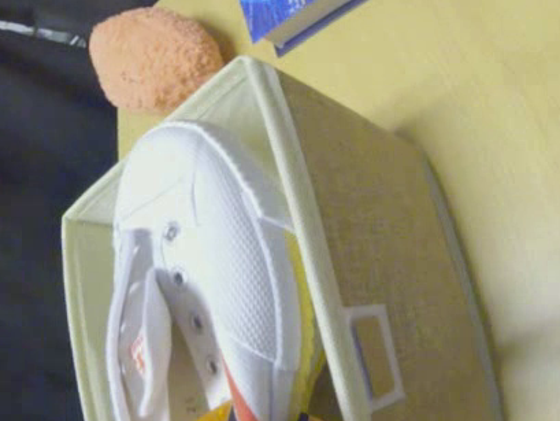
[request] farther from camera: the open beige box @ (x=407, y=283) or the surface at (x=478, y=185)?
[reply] surface at (x=478, y=185)
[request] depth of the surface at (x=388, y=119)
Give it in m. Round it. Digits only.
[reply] 0.33
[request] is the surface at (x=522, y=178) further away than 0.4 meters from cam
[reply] No
